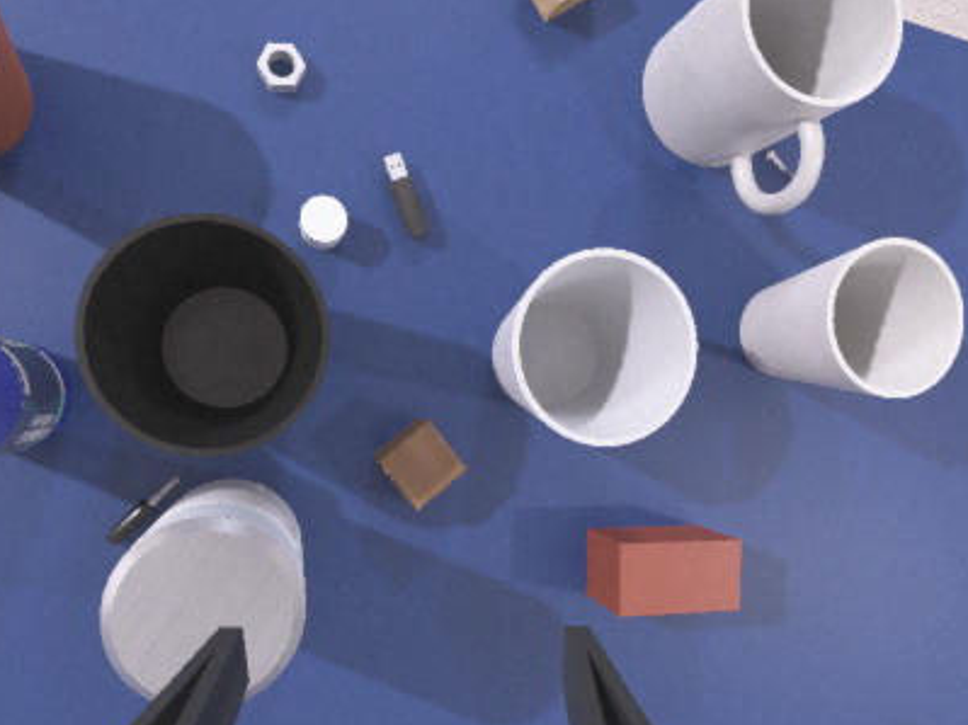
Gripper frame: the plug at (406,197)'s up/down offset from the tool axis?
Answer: Up by 3.7 cm.
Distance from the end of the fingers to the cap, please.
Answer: 28.1 cm.
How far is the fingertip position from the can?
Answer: 16.1 cm.
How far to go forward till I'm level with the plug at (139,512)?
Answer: 22.2 cm.
